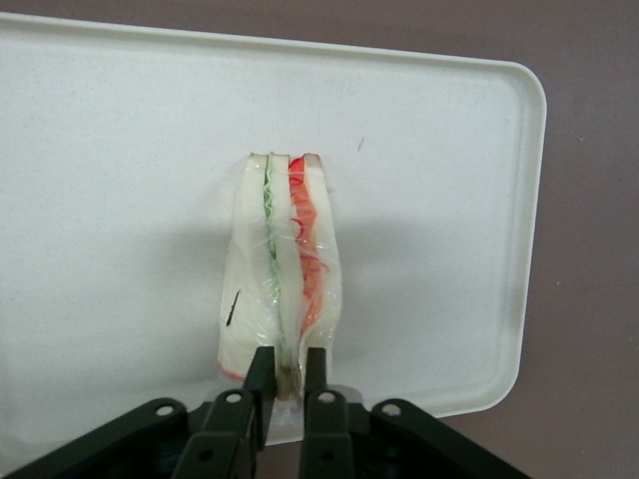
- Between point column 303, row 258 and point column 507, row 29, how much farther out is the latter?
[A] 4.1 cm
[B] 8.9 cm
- B
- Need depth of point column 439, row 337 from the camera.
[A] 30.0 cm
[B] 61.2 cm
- A
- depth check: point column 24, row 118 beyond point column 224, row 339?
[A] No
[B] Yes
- B
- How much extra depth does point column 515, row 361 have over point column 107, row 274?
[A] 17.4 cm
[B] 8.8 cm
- B
